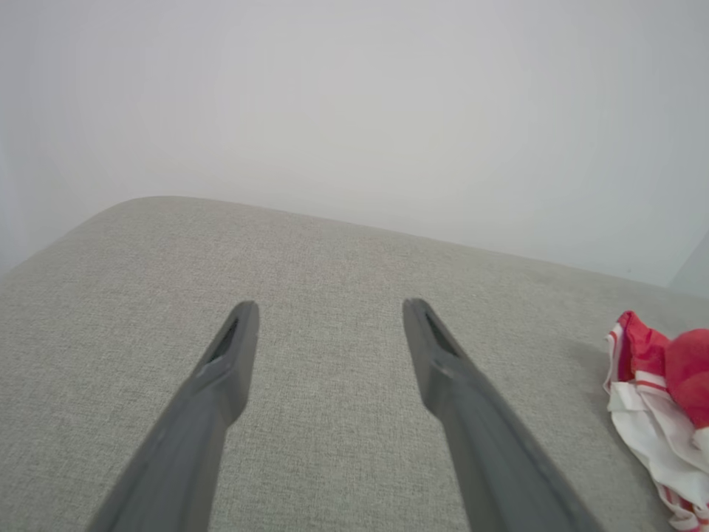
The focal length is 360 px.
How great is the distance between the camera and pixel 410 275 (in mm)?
393

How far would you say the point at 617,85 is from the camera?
0.584 meters

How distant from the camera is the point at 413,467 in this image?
22.1 centimetres

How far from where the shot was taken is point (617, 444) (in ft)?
0.859

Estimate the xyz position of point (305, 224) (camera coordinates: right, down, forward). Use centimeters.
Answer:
(-6.4, -5.3, 47.0)

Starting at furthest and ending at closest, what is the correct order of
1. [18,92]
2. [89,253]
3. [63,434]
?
[18,92]
[89,253]
[63,434]

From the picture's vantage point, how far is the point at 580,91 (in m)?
0.589

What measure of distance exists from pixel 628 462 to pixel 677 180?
2.142 ft

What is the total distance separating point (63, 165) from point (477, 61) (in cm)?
75.4

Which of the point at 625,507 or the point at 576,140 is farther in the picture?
the point at 576,140

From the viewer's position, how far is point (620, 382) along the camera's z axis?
289 mm

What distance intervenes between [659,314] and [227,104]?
2.223ft

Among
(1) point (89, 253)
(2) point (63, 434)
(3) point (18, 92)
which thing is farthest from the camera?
(3) point (18, 92)

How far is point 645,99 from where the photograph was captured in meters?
0.596

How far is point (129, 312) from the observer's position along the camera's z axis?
0.277m

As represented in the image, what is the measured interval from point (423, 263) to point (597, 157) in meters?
0.449

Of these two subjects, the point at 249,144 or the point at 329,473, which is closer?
the point at 329,473

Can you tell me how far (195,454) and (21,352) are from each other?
264mm

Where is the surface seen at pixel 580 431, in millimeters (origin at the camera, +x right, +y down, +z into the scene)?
(159, 117, 265)

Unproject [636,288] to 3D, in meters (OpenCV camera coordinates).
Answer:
(0.387, 0.031, 0.513)

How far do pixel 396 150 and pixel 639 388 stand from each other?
0.487 metres

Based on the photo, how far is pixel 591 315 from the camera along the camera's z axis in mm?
400

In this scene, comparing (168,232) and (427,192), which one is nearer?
(168,232)
